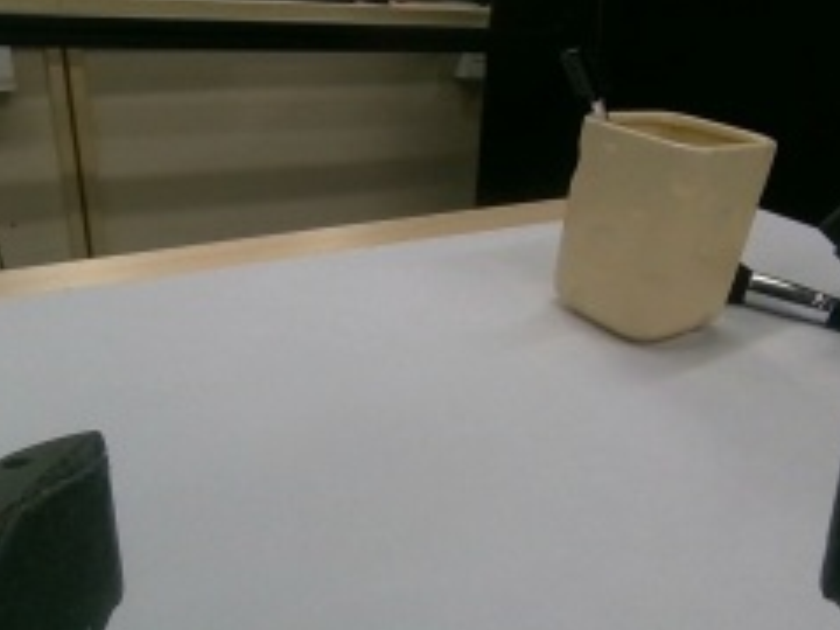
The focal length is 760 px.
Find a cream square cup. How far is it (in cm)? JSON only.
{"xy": [670, 169], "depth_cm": 36.9}
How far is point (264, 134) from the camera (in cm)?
158.0
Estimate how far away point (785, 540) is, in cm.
28.7
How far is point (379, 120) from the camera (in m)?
1.72
